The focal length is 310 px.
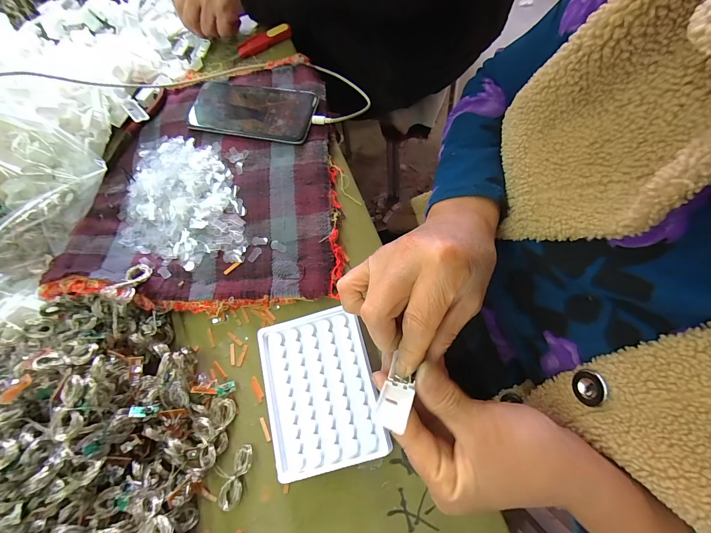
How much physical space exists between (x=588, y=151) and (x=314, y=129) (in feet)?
0.926

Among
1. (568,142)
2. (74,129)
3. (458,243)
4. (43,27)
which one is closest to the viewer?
(458,243)

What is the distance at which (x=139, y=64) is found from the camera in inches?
16.91

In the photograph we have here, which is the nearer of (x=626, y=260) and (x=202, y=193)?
(x=626, y=260)

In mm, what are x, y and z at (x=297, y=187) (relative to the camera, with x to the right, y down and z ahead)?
(-66, -90, 358)

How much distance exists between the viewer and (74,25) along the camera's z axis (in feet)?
1.587

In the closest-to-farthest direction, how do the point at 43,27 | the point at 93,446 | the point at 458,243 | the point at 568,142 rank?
the point at 458,243 → the point at 568,142 → the point at 93,446 → the point at 43,27

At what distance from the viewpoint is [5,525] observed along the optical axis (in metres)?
0.226

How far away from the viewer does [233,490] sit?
278 mm

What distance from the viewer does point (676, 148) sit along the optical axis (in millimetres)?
163

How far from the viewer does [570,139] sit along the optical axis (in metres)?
0.211

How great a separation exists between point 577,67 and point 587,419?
0.229 metres

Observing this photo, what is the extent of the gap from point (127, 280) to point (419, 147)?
1147mm

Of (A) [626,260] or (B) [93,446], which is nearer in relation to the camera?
(A) [626,260]

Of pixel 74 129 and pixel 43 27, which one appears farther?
pixel 43 27

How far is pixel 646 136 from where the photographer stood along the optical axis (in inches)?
6.90

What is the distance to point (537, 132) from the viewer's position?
0.745ft

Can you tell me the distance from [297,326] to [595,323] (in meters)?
0.242

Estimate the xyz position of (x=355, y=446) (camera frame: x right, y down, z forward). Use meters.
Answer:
(0.000, 0.149, 0.262)

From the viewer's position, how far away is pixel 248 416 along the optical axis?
0.299 metres

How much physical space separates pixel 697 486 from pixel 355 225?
30.7 cm

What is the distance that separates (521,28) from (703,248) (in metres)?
1.947

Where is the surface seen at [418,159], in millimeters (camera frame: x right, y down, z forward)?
(254, -432, 1271)
